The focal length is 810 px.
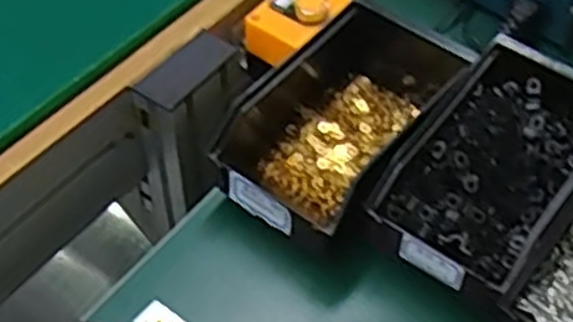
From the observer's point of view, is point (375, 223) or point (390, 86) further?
point (390, 86)

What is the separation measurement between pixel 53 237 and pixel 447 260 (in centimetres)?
30.2

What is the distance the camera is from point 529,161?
0.533m

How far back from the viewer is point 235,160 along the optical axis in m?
0.583

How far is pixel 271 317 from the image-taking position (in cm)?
53.4

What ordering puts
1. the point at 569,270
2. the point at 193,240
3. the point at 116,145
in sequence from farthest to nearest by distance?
the point at 116,145, the point at 193,240, the point at 569,270

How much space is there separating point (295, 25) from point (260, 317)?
0.787 feet

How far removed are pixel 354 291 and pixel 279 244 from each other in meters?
0.059

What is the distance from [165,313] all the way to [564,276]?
0.273 m

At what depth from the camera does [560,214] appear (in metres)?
0.479

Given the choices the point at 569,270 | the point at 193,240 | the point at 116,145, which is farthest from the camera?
the point at 116,145

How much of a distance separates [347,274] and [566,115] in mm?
193

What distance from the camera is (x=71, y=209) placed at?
24.38 inches

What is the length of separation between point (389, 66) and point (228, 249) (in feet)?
0.670

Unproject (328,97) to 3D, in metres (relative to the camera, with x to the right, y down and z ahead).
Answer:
(0.032, -0.049, 0.625)

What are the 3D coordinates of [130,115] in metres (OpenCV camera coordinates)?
(-0.117, -0.034, 0.615)

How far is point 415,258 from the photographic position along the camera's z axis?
1.669 feet

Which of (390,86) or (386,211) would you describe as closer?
(386,211)

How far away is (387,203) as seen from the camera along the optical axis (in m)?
0.521

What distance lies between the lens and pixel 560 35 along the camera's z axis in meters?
0.669

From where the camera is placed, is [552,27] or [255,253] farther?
[552,27]

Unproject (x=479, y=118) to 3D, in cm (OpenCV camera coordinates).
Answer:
(13.1, -2.9, 54.8)

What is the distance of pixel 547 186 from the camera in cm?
51.5
